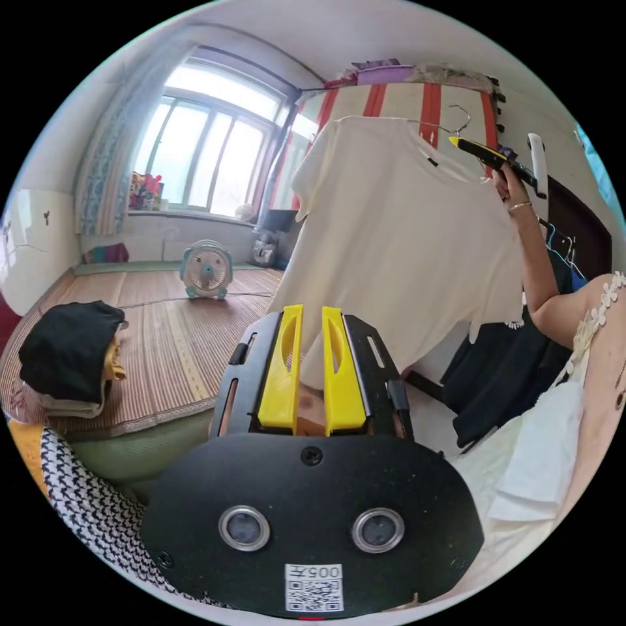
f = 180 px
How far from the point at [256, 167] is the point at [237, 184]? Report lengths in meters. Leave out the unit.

0.41

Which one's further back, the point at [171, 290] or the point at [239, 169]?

point at [239, 169]

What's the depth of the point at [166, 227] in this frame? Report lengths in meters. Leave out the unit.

1.46

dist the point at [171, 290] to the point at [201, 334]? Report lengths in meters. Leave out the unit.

0.61

